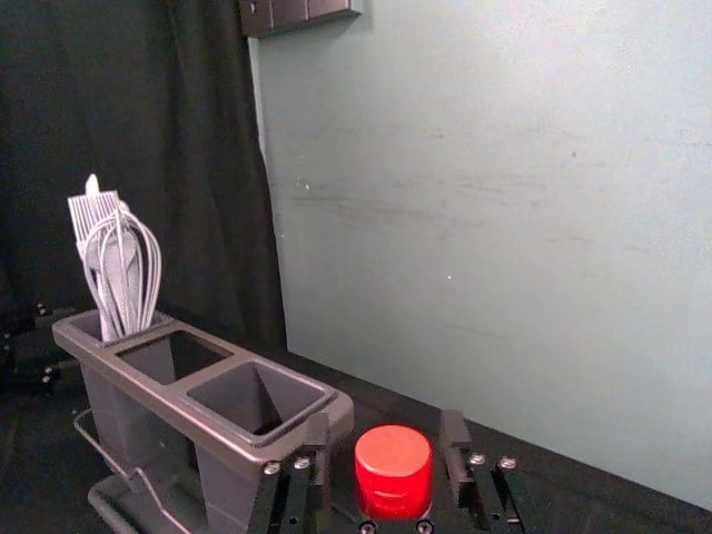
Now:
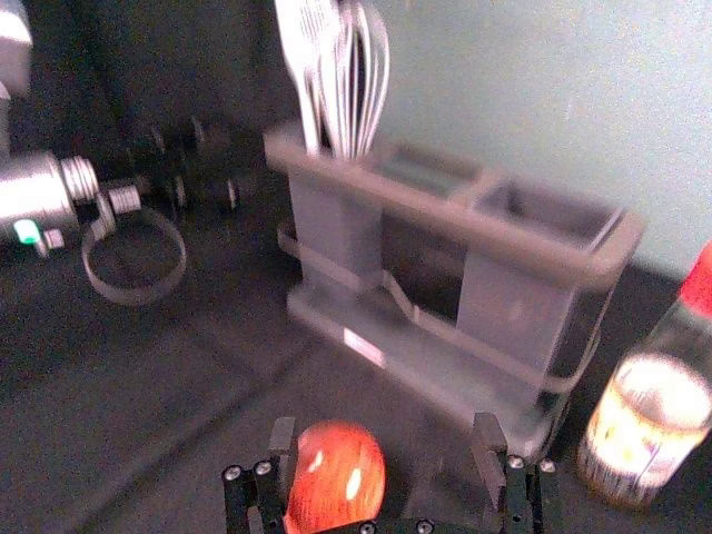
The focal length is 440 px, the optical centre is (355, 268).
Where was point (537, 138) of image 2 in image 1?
[427, 303]
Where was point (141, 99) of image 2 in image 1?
[45, 274]
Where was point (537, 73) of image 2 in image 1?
[417, 247]
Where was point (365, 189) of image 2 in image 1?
[107, 375]
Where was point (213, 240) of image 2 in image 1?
[50, 421]
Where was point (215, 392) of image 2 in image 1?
out of view
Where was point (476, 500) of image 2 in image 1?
out of view
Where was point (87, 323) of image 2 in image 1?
out of view
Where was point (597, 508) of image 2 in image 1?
out of view
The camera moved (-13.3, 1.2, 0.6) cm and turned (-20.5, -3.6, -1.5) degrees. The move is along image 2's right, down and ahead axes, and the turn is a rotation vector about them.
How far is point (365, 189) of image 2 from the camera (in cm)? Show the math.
In image 1: (107, 375)
Lens distortion: small
Without the rotation = (107, 375) rotated by (20.5, 3.6, 1.5) degrees = (146, 209)
Disparity in x = 146 - 365 = -219 px
Pixels from centre = 146 - 355 = -209 px
Depth = (focal length × move right - pixels from centre × move ahead) / disparity = (440 × (-13.3) - (-209) × 0.6) / (-219) = (-5852 - (-125.4)) / (-219) = -5726.6 / (-219) = 26.1 cm
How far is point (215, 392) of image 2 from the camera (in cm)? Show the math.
In image 1: out of view, so can't triangulate
Estimated depth ≈ 34.1 cm
